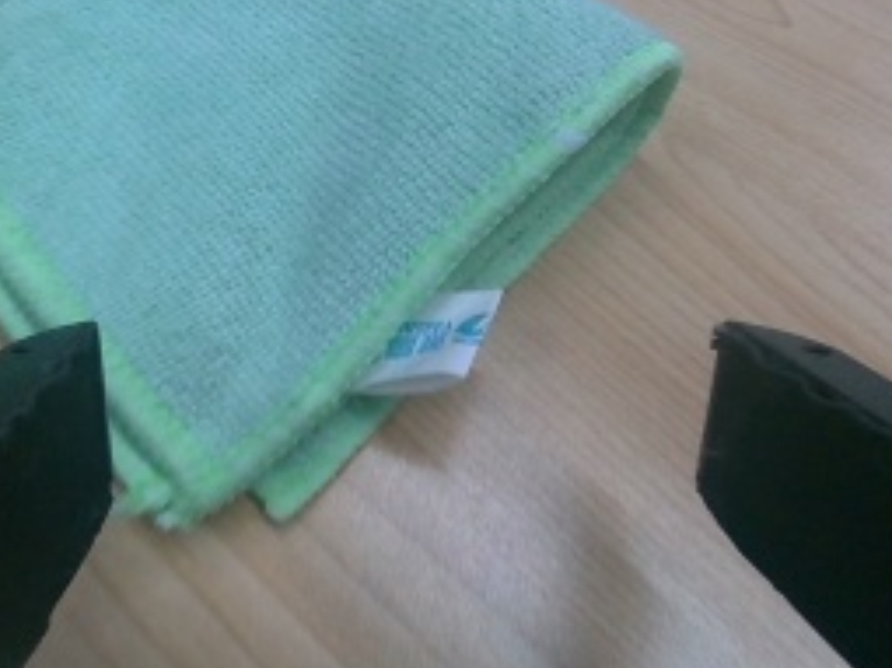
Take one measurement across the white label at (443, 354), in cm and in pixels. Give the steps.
Real size ≈ 1.3 cm
Endpoints: (403, 323), (467, 372)
Size in the image = √((467 − 403)² + (372 − 323)²) = 81 px
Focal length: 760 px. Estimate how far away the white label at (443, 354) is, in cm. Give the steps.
Depth = focal length × real size / size in the image = 760 × 1.3 / 81 = 12.2 cm
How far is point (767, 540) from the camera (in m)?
0.08
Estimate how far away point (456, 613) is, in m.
0.12
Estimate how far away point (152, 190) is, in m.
0.14
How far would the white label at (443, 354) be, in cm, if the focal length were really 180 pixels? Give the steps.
Depth = focal length × real size / size in the image = 180 × 1.3 / 81 = 2.9 cm
